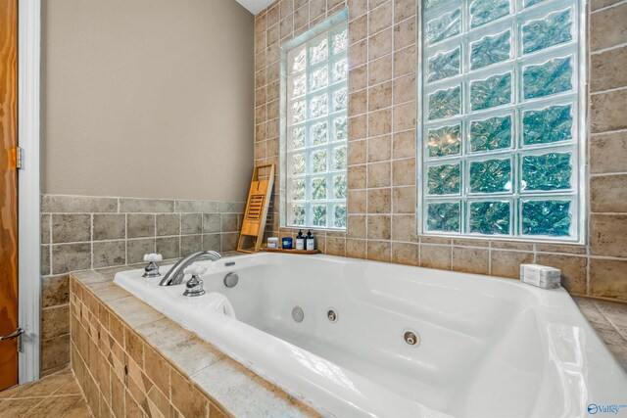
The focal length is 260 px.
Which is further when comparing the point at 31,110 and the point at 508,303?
the point at 31,110

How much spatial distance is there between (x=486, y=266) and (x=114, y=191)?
78.5 inches

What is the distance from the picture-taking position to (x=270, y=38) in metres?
2.17

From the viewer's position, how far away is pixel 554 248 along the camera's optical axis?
1071 millimetres

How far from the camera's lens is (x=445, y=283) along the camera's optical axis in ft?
3.81

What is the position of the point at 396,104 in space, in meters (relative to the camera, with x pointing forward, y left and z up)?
(1.48, -0.47, 0.60)

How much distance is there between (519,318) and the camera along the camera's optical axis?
33.6 inches

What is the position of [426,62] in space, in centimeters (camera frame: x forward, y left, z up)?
(146, -63, 82)

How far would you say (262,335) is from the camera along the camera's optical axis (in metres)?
0.59

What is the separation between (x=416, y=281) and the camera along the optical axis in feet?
4.03

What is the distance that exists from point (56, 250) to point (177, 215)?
61cm

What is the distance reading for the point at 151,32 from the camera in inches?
64.6

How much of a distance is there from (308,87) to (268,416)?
2.08 meters

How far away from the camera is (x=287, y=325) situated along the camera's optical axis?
1.55 meters

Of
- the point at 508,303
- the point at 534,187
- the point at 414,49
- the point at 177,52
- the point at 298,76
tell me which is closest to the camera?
the point at 508,303

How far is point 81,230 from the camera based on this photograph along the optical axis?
1368 millimetres

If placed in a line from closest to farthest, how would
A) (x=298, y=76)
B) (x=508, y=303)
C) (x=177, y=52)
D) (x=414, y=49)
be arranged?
1. (x=508, y=303)
2. (x=414, y=49)
3. (x=177, y=52)
4. (x=298, y=76)

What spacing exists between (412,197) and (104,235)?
5.61 feet

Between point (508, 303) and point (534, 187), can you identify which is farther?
point (534, 187)

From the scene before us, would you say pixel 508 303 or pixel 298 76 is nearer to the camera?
pixel 508 303

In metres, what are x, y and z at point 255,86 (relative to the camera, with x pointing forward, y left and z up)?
(2.27, 0.51, 1.07)

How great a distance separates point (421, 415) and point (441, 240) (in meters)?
1.08

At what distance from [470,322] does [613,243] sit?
1.95ft
